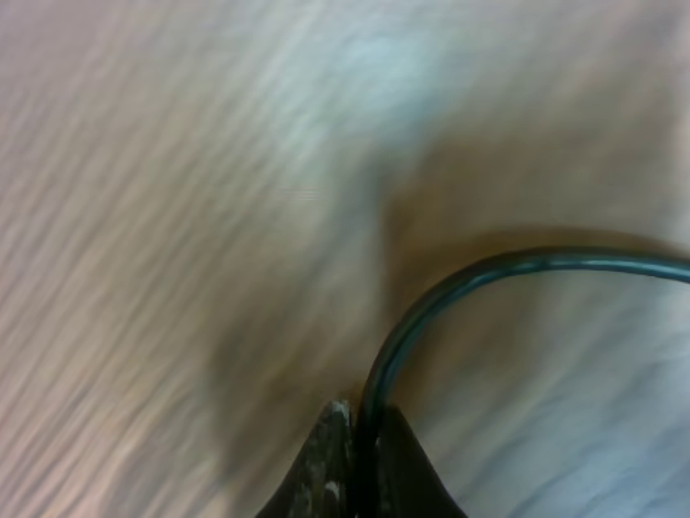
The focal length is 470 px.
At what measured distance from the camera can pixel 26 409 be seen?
0.121 metres

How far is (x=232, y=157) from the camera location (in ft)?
0.322

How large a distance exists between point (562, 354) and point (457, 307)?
0.023 m

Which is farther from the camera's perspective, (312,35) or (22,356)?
(22,356)

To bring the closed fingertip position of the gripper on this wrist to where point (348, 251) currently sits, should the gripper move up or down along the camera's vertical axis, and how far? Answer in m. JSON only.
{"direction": "up", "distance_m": 0.036}

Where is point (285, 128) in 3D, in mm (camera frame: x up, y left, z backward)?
(26, 12, -95)

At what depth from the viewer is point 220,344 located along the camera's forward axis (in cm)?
10.7

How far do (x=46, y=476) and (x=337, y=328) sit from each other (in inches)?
3.46

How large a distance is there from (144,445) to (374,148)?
89mm

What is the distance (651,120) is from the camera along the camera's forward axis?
3.20 inches

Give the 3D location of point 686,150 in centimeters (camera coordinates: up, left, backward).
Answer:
(2.0, -6.3, -8.1)

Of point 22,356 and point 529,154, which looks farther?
point 22,356

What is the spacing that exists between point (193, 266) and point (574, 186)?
0.081 metres

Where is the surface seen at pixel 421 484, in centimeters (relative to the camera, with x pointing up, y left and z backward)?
(-3.0, -1.0, -6.2)

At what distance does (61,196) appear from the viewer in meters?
0.108

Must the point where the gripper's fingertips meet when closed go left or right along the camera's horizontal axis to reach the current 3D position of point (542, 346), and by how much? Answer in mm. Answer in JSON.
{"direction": "right", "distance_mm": 35}

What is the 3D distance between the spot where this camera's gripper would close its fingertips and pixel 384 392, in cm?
0.8

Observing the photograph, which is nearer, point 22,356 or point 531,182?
point 531,182

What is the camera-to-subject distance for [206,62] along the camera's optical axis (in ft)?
0.313

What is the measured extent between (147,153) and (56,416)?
0.070m

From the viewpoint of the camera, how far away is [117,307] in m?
0.110

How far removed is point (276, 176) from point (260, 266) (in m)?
0.020

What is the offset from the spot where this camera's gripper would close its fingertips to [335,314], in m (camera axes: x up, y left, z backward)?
(0.023, 0.008, -0.005)

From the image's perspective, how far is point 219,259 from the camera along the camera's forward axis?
10.3 cm

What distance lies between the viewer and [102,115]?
0.102 m
